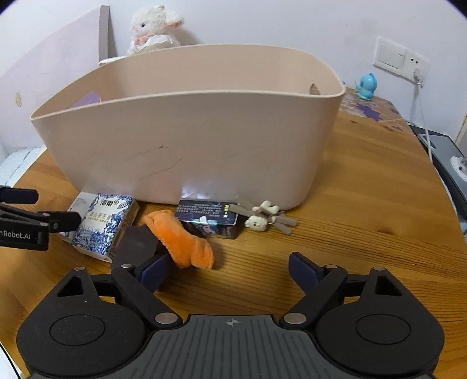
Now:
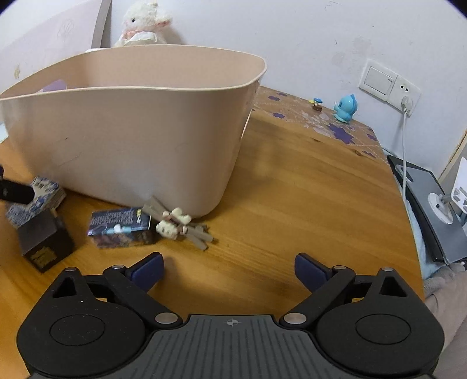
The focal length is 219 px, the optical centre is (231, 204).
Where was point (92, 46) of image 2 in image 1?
[100, 57]
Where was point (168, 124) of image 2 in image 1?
[291, 125]
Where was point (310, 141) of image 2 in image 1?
[348, 123]
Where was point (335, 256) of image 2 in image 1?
[399, 223]
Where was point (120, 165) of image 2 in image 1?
[228, 166]
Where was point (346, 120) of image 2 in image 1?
[368, 98]
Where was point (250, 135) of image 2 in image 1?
hidden
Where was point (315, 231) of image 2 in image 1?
[379, 203]
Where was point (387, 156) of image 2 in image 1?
[410, 127]
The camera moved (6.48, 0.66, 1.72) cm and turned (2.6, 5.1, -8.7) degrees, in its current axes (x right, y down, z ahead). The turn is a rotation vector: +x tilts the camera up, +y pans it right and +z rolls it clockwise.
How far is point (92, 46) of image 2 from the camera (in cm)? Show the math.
Match in image 1: (100, 57)
Lens distortion: too large to triangulate
Depth ≈ 45.4 cm
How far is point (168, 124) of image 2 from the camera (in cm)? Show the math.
Match in image 1: (291, 125)
Lens distortion: too large to triangulate
Depth ≈ 10.9 cm
